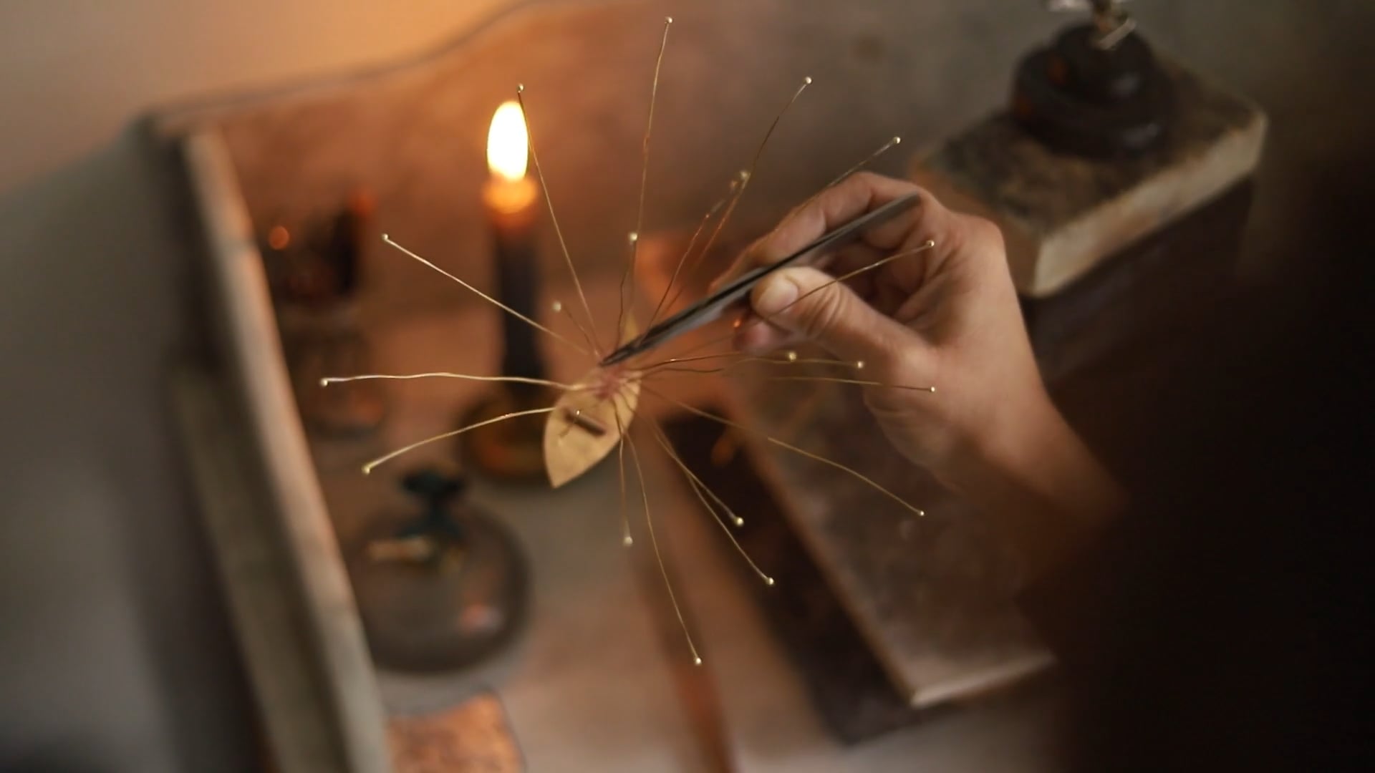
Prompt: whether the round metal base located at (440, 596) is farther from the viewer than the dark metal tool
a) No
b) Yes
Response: b

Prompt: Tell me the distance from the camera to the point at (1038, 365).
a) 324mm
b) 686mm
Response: b

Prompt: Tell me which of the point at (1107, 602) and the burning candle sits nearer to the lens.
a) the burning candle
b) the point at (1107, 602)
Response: b

